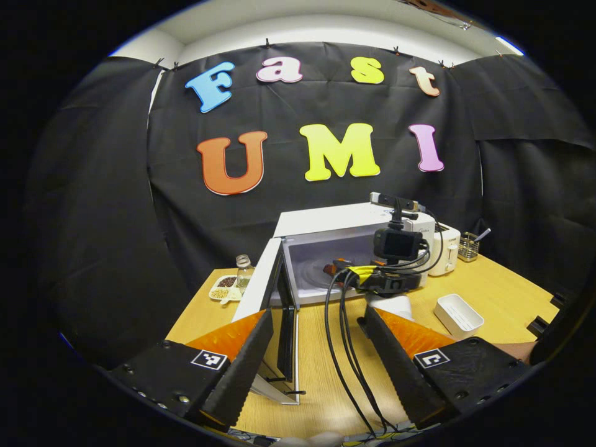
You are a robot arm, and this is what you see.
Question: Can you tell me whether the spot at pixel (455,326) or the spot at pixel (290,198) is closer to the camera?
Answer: The spot at pixel (455,326) is nearer the lens.

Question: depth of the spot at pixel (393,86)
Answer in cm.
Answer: Its depth is about 73.0 centimeters.

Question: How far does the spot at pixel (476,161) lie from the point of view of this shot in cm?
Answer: Maybe 73.8 centimeters.

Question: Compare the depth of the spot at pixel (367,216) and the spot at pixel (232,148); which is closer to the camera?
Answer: The spot at pixel (367,216) sits closer.

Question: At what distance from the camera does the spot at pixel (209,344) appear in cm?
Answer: 9.0 centimeters from the camera.

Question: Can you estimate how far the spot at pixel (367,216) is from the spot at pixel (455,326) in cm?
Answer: They're about 38.2 centimeters apart.

